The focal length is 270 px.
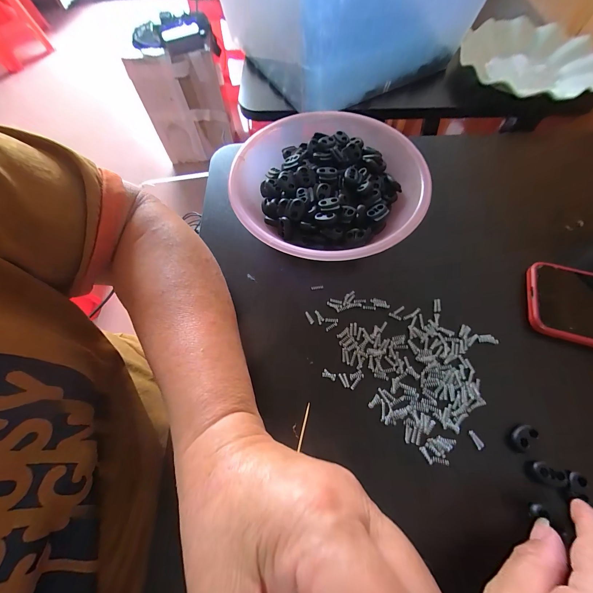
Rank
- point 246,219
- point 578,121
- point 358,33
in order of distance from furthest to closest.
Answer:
point 578,121
point 358,33
point 246,219

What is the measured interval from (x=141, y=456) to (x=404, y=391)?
21.3cm

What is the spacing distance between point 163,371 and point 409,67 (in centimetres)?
48.2

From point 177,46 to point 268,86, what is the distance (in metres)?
1.020

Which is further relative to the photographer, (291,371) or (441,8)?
(441,8)

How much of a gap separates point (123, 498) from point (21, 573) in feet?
0.222

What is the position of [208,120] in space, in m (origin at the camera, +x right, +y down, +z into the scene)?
(-0.413, -0.823, 1.276)

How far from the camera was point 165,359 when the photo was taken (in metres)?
0.161

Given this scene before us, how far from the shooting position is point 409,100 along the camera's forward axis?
410 millimetres

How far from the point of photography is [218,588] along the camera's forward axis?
0.090m

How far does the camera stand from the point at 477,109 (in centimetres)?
36.7

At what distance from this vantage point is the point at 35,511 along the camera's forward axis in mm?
140

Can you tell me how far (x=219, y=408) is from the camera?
0.145 metres

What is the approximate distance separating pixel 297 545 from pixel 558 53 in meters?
0.663

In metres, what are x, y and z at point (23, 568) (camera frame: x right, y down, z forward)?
(-0.132, 0.132, 0.132)

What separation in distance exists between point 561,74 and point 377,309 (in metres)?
0.465

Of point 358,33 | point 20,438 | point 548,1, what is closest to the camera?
point 20,438

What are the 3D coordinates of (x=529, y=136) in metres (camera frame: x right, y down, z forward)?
(0.291, -0.201, 0.341)

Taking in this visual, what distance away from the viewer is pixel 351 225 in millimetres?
252

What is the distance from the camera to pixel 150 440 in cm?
22.3

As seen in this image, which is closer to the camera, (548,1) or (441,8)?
(441,8)

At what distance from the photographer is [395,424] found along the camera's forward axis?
204mm

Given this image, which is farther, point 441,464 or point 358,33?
point 358,33
